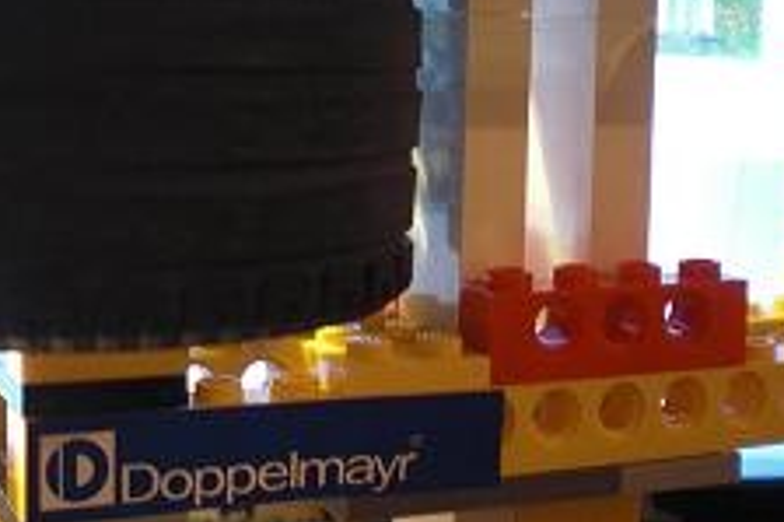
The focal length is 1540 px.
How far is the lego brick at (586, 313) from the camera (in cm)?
16.7
